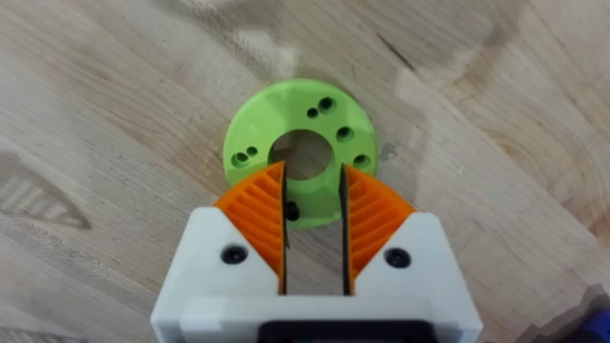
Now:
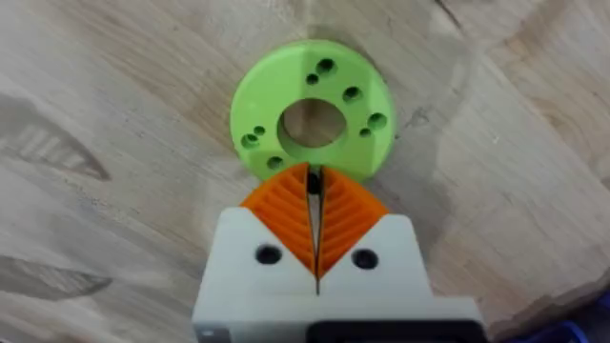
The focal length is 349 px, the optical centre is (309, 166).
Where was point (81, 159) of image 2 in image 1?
[63, 209]
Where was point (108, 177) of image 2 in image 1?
[89, 227]
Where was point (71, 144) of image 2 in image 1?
[53, 194]
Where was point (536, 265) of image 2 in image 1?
[517, 293]
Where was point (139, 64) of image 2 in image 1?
[126, 114]
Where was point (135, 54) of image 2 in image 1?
[123, 105]
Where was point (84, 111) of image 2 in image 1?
[69, 161]
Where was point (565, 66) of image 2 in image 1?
[509, 100]
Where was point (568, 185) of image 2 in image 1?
[532, 209]
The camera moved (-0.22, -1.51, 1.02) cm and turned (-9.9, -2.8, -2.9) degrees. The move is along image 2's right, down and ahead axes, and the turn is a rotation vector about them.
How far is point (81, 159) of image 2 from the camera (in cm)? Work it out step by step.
Same point in image 1: (63, 209)
Lens distortion: small
Without the rotation = (63, 209) rotated by (9.9, 2.8, 2.9) degrees = (88, 136)
Parallax in y = 136 - 159 = -23 px
Pixels from centre = 136 - 166 = -30 px
Depth = (focal length * move down - pixels from centre * move ahead) / parallax = (349 * (-1.51) - (-30) * 1.02) / (-23) = (-526.99 - (-30.6)) / (-23) = -496.39 / (-23) = 21.6 cm
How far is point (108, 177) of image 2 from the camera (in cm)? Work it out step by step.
Same point in image 1: (89, 227)
Lens distortion: small
Without the rotation = (89, 227) rotated by (9.9, 2.8, 2.9) degrees = (113, 155)
Parallax in y = 155 - 177 = -22 px
Pixels from centre = 155 - 166 = -11 px
Depth = (focal length * move down - pixels from centre * move ahead) / parallax = (349 * (-1.51) - (-11) * 1.02) / (-22) = (-526.99 - (-11.22)) / (-22) = -515.77 / (-22) = 23.4 cm
